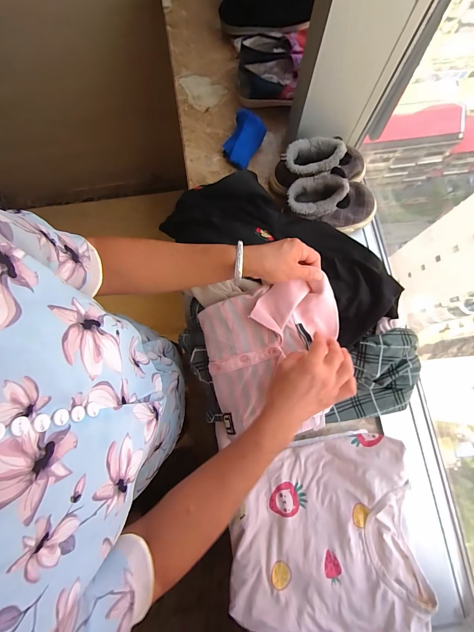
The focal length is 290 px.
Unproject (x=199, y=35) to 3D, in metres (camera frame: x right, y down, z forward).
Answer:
(-0.125, -0.942, 0.959)

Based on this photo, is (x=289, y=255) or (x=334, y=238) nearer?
(x=289, y=255)

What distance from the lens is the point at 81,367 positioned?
0.262 m

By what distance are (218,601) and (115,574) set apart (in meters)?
0.830

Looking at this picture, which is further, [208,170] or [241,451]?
[208,170]

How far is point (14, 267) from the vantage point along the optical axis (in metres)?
0.242

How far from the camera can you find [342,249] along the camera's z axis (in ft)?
1.921

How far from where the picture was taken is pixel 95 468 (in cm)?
24.7

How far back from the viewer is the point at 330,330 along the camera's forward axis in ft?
1.542

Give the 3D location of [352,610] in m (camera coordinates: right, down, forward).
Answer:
(0.181, 0.459, 0.446)

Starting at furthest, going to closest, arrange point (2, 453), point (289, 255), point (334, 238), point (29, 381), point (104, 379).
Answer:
point (334, 238), point (289, 255), point (104, 379), point (29, 381), point (2, 453)

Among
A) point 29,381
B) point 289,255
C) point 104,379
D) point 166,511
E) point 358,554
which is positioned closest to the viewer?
point 29,381

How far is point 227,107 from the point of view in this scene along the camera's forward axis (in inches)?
31.05

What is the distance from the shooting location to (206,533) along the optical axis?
32.9 cm

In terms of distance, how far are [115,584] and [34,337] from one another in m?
0.239

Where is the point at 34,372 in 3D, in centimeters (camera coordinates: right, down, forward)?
(-15.8, 4.4, 22.2)

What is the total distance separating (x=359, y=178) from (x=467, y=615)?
0.848 m

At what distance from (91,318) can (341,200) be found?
500 millimetres

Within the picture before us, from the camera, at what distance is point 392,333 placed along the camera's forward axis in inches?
20.36

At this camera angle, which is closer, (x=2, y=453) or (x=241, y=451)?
(x=2, y=453)

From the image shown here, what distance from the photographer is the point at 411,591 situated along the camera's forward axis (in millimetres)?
451

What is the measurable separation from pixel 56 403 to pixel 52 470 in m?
0.050

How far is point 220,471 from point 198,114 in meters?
0.866
